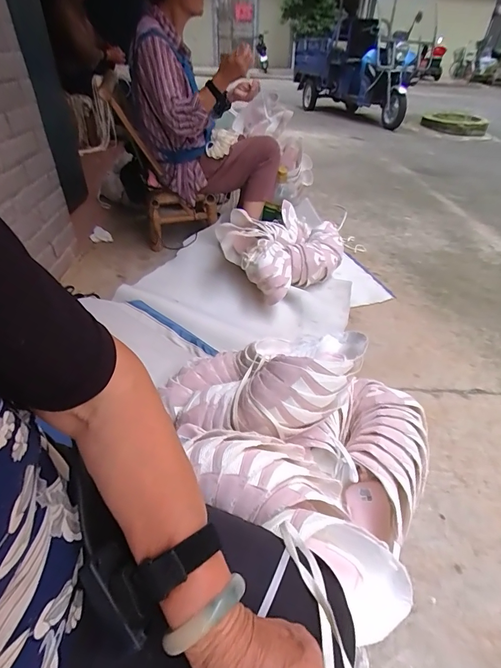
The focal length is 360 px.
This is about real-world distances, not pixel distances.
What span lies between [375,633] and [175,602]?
38.4 centimetres

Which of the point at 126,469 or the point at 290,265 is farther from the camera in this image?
the point at 290,265

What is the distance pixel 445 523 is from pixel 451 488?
88 mm

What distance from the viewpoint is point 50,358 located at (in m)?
0.224

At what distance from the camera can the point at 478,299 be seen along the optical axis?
1412 mm

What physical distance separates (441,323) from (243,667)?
4.064 feet

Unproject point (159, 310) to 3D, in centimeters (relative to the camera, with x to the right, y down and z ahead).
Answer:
(-30.3, -8.0, 119.2)

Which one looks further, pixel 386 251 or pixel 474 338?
pixel 386 251

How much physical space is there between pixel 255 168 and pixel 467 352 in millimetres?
1011

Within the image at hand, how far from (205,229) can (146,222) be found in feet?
1.108

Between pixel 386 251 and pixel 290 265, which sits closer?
pixel 290 265

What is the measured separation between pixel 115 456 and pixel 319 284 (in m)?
1.205

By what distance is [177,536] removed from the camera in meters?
0.255

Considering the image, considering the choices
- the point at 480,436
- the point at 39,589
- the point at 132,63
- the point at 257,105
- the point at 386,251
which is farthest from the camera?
the point at 386,251

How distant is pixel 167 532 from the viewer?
0.253 meters

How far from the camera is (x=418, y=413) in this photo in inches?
30.20

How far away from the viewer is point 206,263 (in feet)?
4.865

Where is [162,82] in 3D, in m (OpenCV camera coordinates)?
(-0.277, -0.795, 1.130)

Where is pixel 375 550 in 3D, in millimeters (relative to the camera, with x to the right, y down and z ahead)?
(171, 296, 488)

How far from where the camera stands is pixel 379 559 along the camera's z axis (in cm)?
49.3

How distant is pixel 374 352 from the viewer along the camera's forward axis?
113.9 cm

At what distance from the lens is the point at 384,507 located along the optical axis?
66.2cm

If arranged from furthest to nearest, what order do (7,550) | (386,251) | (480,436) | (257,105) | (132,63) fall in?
(386,251), (257,105), (132,63), (480,436), (7,550)
